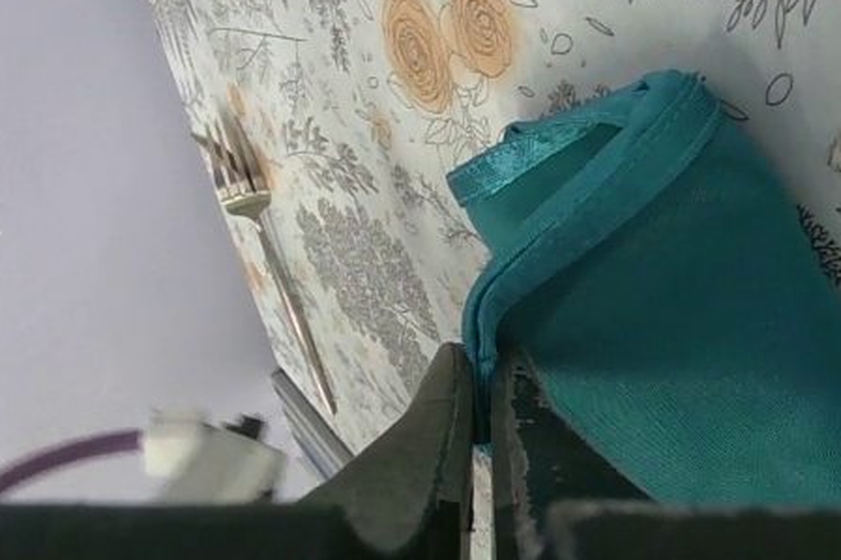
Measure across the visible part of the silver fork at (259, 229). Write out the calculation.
Actual span: about 21.1 cm
Edge pixels: (217, 126), (334, 412)
Span in pixels = sqrt((334 - 217)^2 + (412 - 126)^2) = 309 px
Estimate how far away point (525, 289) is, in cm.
13.2
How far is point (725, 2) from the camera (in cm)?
14.1
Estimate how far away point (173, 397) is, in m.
0.711
